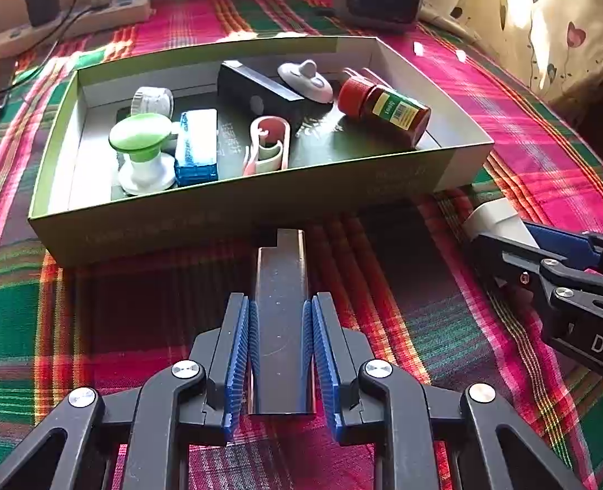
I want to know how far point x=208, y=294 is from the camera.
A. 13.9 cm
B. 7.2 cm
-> A
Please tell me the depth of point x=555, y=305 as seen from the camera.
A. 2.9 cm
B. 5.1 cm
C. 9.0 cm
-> C
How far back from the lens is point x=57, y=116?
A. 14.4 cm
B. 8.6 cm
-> A
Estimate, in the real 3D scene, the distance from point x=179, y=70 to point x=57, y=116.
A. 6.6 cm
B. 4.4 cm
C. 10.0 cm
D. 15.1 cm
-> C
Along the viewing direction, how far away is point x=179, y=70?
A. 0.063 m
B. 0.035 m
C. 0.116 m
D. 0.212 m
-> D
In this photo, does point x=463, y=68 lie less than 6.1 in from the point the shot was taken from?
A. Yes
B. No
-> B
